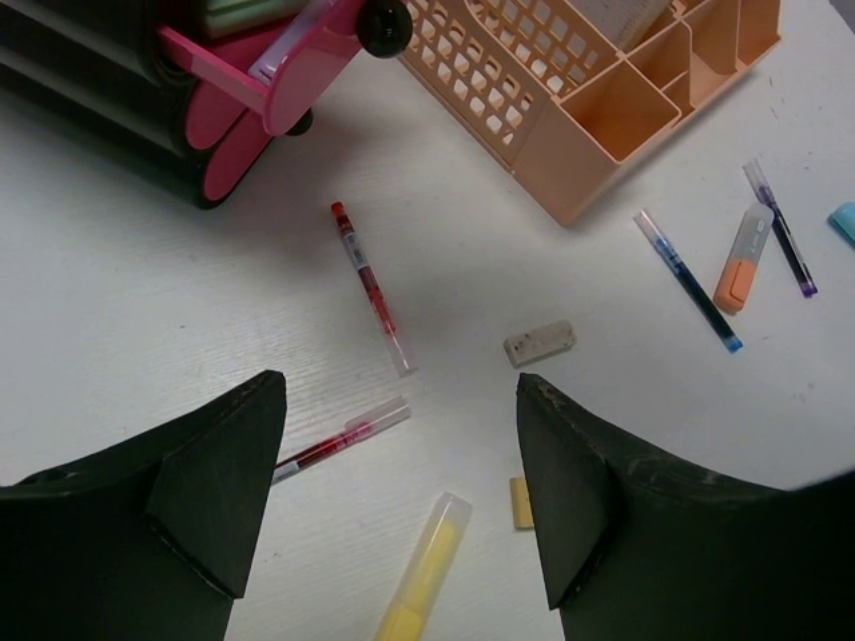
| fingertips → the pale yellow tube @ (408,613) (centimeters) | 22.9 |
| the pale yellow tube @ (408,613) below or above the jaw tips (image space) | below |
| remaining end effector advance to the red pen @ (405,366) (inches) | 5.2 |
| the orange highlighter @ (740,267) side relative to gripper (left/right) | right |
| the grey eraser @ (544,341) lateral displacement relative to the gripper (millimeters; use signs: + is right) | 100 |
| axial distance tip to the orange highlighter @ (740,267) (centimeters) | 24.1 |
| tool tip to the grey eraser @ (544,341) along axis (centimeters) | 16.0 |
